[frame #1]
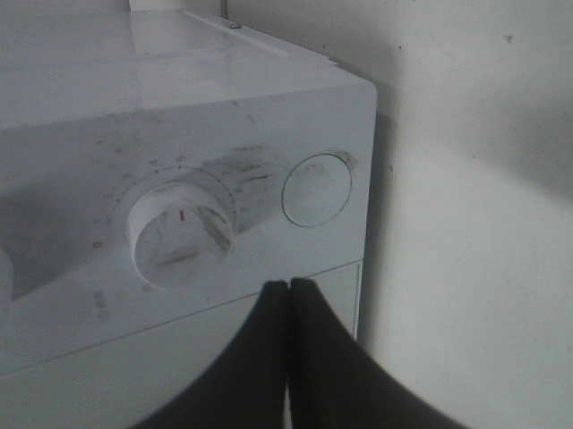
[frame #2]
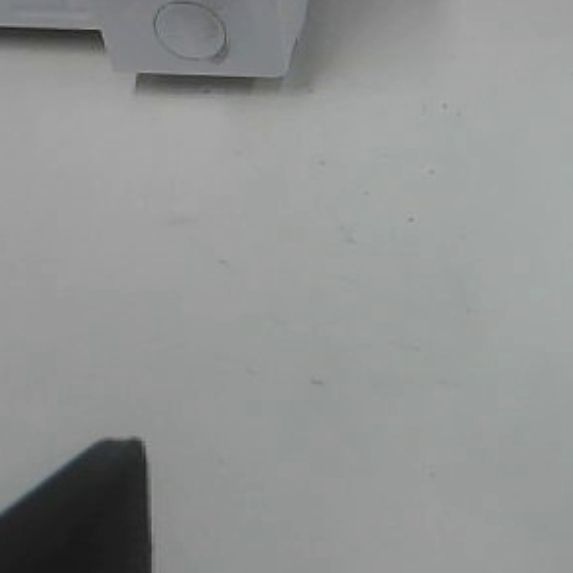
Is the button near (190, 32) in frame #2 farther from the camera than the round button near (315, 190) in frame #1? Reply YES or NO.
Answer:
YES
